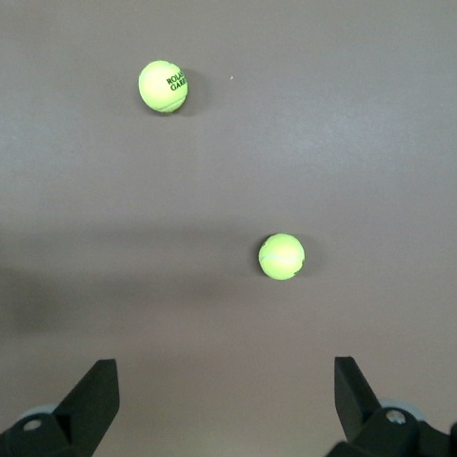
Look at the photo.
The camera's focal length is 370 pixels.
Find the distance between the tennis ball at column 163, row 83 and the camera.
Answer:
Around 19.5 inches
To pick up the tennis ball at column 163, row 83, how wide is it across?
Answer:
Around 2.5 inches
